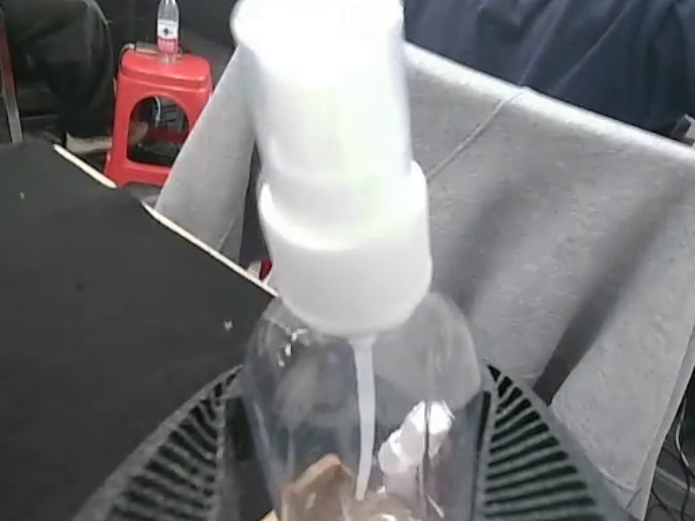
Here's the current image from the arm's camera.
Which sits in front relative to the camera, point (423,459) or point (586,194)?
Point (423,459)
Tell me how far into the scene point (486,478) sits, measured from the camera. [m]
Approximately 0.096 m
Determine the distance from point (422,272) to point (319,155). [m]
Approximately 0.029 m
